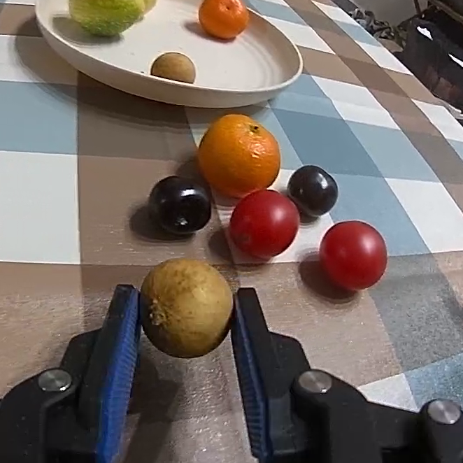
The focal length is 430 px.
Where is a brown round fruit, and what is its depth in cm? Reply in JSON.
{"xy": [183, 296], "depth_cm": 11.2}
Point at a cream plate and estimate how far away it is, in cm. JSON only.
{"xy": [245, 69], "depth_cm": 31.8}
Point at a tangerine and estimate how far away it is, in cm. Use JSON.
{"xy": [222, 15], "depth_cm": 33.0}
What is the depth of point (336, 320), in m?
0.17
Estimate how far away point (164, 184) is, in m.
0.18
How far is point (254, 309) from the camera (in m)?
0.11
